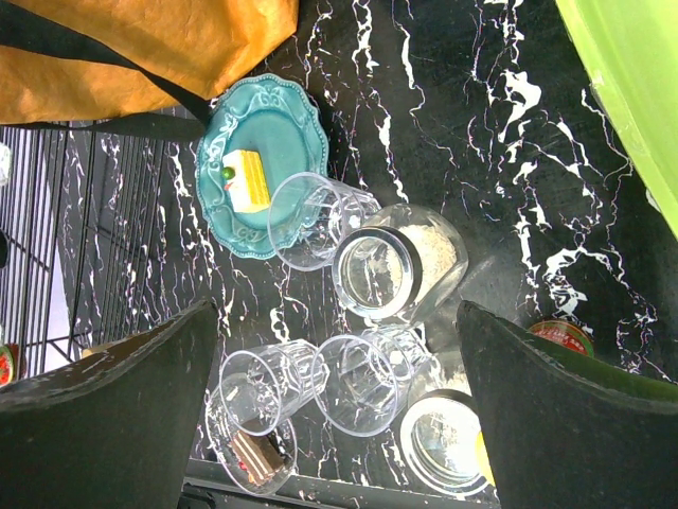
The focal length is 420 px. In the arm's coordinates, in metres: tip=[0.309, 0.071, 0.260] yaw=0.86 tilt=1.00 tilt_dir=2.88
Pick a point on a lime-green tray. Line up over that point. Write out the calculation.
Lime-green tray: at (625, 39)
Where the gripper would land: (503, 278)
Offset right in the picture ≈ 0.087 m
Offset up in the picture ≈ 0.173 m
Picture right, in the arm's axes = (cos(yaw), sin(yaw)) = (cos(0.86), sin(0.86)) = (0.652, 0.758)
Picture up, in the arm's axes = (-sin(yaw), cos(yaw)) = (-0.758, 0.652)
Move = offset right × picture right + offset up × picture up = 0.087 × (0.652, 0.758) + 0.173 × (-0.758, 0.652) = (-0.074, 0.179) m
New position = tip + move = (0.309, 0.071) + (-0.074, 0.179) = (0.235, 0.250) m
Distance to move = √((-0.074)² + 0.179²) = 0.194 m
Lined up before moving (within 0.02 m)? 0.194 ≥ 0.02, so no
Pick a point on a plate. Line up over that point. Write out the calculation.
Plate: at (265, 116)
Where the gripper would land: (503, 278)
Offset right in the picture ≈ -0.255 m
Offset up in the picture ≈ 0.181 m
Picture right, in the arm's axes = (cos(yaw), sin(yaw)) = (cos(0.86), sin(0.86)) = (0.652, 0.758)
Picture up, in the arm's axes = (-sin(yaw), cos(yaw)) = (-0.758, 0.652)
Move = offset right × picture right + offset up × picture up = -0.255 × (0.652, 0.758) + 0.181 × (-0.758, 0.652) = (-0.303, -0.075) m
New position = tip + move = (0.309, 0.071) + (-0.303, -0.075) = (0.006, -0.004) m
Distance to move = √((-0.303)² + (-0.075)²) = 0.312 m
Lined up before moving (within 0.02 m)? 0.312 ≥ 0.02, so no
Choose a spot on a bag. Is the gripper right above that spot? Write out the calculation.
Bag: at (107, 58)
Where the gripper would land: (503, 278)
Offset right in the picture ≈ -0.291 m
Offset up in the picture ≈ 0.197 m
Picture right, in the arm's axes = (cos(yaw), sin(yaw)) = (cos(0.86), sin(0.86)) = (0.652, 0.758)
Picture up, in the arm's axes = (-sin(yaw), cos(yaw)) = (-0.758, 0.652)
Move = offset right × picture right + offset up × picture up = -0.291 × (0.652, 0.758) + 0.197 × (-0.758, 0.652) = (-0.339, -0.092) m
New position = tip + move = (0.309, 0.071) + (-0.339, -0.092) = (-0.030, -0.021) m
Distance to move = √((-0.339)² + (-0.092)²) = 0.351 m
Lined up (within 0.02 m)? 0.351 ≥ 0.02, so no
